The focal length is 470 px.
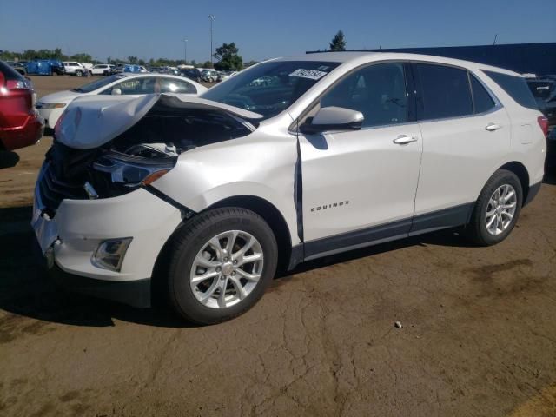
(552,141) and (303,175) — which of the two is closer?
(303,175)

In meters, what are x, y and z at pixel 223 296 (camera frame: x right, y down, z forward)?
(-0.35, 0.58, 3.10)

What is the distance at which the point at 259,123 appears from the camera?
3.20m

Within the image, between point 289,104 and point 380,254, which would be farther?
point 380,254

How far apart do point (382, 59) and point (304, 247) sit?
1.67m

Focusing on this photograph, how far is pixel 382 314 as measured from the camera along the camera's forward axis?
336 centimetres

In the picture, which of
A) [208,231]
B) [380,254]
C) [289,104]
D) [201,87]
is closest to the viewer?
[208,231]

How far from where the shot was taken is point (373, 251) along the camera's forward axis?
450cm

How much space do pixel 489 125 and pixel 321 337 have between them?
2.63 metres

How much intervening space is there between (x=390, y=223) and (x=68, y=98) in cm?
859

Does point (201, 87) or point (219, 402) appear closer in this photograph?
point (219, 402)

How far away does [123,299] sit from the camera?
2793 mm

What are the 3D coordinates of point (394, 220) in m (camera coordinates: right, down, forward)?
(0.95, 0.10, 3.87)

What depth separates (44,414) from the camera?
2299mm

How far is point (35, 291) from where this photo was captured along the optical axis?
11.3 ft

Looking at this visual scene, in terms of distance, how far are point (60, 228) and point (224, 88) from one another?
6.88ft

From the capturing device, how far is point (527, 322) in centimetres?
335

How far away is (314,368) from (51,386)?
4.65ft

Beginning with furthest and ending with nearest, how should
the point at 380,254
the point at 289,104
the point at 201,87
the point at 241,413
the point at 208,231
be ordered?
the point at 201,87 → the point at 380,254 → the point at 289,104 → the point at 208,231 → the point at 241,413

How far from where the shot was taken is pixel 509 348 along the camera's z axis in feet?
9.89

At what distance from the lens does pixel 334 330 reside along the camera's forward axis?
3.12 meters

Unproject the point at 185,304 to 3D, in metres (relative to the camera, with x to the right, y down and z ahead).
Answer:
(-0.57, 0.59, 2.93)

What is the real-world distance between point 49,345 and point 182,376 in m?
0.87
